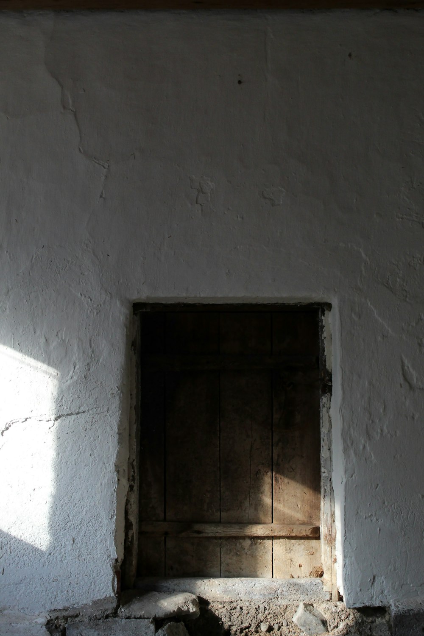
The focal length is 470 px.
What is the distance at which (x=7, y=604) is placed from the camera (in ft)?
5.45

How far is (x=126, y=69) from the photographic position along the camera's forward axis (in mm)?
1840

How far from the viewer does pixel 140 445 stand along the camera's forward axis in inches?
75.7

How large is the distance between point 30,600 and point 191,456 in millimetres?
753

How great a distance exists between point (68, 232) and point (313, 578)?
1622 mm

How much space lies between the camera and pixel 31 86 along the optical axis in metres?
1.84

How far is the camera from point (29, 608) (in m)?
1.65

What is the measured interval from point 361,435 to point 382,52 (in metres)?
1.45

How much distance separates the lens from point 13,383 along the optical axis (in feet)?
5.68

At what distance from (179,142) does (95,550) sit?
153 cm

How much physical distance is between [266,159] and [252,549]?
1536mm

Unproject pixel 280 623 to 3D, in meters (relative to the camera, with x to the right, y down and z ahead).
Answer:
(0.24, 1.08, 1.67)

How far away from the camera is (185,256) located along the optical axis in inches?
68.9

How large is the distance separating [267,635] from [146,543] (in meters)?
0.56

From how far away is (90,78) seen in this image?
183 centimetres

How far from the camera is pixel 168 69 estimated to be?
1834 millimetres

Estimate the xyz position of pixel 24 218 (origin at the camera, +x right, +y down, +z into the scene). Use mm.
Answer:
(-714, -377, 1794)

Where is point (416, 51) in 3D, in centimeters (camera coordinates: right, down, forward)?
(78, -102, 181)
